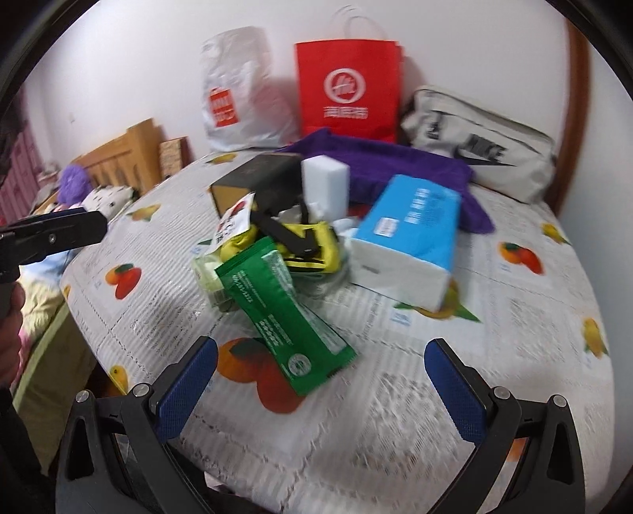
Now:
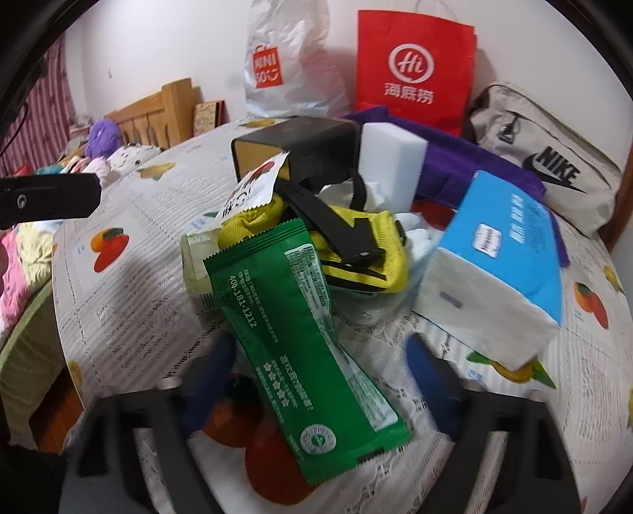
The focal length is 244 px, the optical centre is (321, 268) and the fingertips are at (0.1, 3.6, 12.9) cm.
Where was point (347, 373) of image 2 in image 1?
[308, 319]
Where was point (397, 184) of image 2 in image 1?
[330, 200]
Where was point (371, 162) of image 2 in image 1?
[311, 188]
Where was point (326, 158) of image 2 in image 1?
[280, 187]
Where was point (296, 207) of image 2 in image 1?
[264, 229]
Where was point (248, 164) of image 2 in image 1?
[226, 203]
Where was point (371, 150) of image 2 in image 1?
[309, 180]
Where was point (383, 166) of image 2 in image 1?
[319, 190]
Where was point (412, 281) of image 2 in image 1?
[346, 262]
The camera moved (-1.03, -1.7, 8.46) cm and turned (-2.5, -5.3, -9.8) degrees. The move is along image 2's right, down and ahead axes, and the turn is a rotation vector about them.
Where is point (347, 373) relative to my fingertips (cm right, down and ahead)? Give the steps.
In image 1: (308, 319)
Lens distortion: too large to triangulate
Depth ≈ 10.0 cm
Right of the camera ≈ 1.1 cm
Down from the camera ≈ 4.6 cm
From the fingertips = (right, down, depth) − fingertips = (1.1, 4.6, 10.0) − (0.1, 3.6, 12.9) = (1.0, 1.0, -2.9) cm
If I closed now, would that point be between the fingertips? maybe
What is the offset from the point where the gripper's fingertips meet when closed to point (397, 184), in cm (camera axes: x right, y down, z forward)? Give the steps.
In image 1: (330, 200)
Lens distortion: too large to triangulate
Depth ≈ 17.7 cm
Right of the camera ≈ 5.9 cm
Down from the camera ≈ -6.7 cm
From the fingertips = (right, down, depth) − fingertips = (5.9, -6.7, 17.7) − (0.1, 3.6, 12.9) = (5.8, -10.3, 4.8) cm
If I closed now, would that point be between the fingertips? no
